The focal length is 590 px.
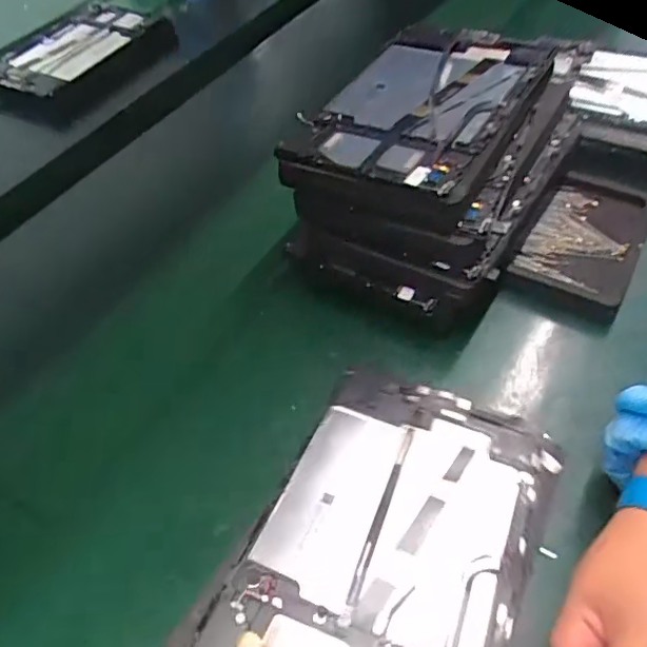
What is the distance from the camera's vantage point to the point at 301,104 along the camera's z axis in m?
1.113

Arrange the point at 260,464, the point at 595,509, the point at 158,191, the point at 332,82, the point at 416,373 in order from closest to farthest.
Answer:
the point at 595,509
the point at 260,464
the point at 416,373
the point at 158,191
the point at 332,82

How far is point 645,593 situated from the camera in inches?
11.22

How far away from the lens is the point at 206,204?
1.065 m

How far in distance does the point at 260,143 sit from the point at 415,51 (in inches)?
25.06

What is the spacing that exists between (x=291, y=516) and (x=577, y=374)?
246 millimetres

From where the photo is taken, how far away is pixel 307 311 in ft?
1.701

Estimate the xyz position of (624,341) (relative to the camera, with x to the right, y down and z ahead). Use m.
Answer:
(0.227, 0.014, 0.448)

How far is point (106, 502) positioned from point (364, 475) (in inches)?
7.29

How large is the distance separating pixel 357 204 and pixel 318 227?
4.8 cm

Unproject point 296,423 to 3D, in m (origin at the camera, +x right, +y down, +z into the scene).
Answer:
(-0.021, 0.077, 0.461)

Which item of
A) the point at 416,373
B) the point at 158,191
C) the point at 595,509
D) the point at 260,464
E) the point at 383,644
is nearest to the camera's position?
the point at 383,644

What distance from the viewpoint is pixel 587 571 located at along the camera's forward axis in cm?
31.5

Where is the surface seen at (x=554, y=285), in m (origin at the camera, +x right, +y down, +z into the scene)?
(0.193, -0.032, 0.495)

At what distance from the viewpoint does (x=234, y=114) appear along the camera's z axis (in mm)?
983

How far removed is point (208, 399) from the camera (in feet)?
1.587

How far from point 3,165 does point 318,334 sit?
0.613m

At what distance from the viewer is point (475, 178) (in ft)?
1.408

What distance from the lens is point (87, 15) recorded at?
3.078 feet

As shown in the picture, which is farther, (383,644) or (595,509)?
(595,509)

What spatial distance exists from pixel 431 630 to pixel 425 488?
86 millimetres

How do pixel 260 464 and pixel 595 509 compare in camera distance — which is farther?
pixel 260 464

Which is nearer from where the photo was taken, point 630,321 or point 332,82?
point 630,321
